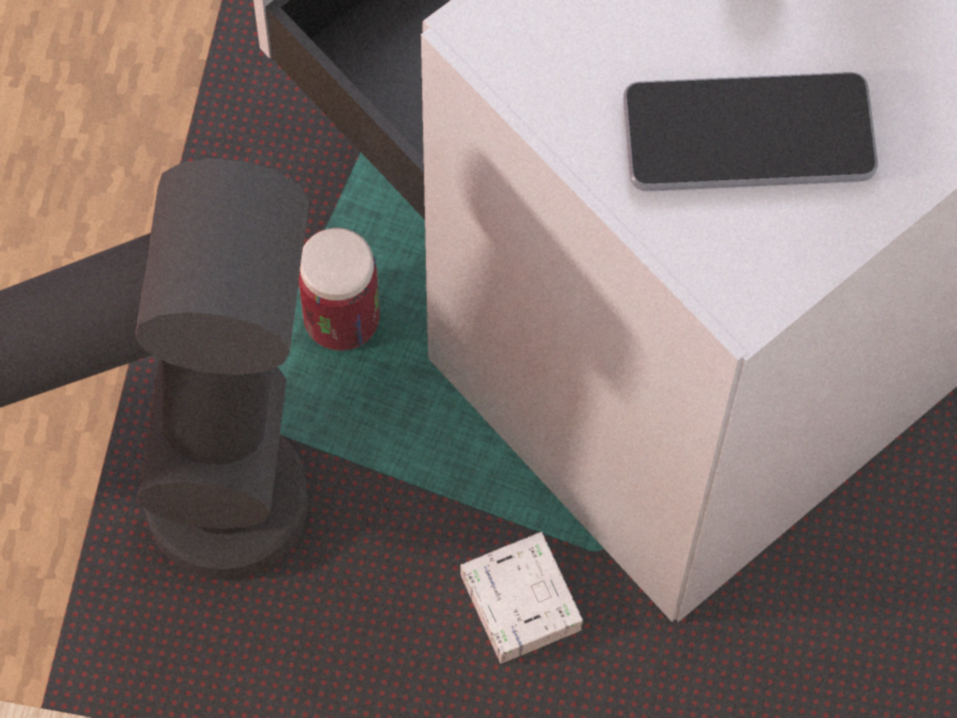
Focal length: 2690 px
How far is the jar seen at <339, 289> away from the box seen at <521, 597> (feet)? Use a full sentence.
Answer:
Between the jar seen at <339, 289> and the box seen at <521, 597>, the distance is 0.9 ft.
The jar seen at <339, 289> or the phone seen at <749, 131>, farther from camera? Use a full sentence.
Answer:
Of the two, the jar seen at <339, 289> and the phone seen at <749, 131>, the farther is the jar.
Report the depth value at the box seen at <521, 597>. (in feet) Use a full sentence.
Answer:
From where the picture was taken, the box seen at <521, 597> is about 7.0 ft away.
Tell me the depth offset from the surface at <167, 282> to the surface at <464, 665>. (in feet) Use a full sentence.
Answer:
Compared with the surface at <167, 282>, the surface at <464, 665> is farther from the lens by 1.4 ft.
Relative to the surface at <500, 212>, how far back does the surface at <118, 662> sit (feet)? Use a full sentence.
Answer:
The surface at <118, 662> sits deeper in the scene than the surface at <500, 212>, by 1.0 ft.
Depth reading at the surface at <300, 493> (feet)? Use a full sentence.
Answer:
Measured from the camera, the surface at <300, 493> is 7.1 ft away.
